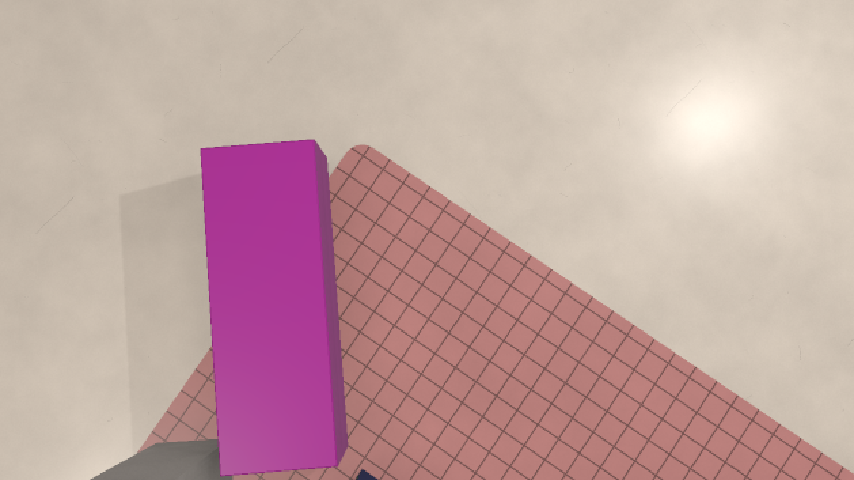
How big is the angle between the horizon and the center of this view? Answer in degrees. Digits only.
86

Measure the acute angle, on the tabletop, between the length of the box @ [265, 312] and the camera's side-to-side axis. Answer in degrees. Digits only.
85

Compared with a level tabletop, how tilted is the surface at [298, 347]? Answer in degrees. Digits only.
0

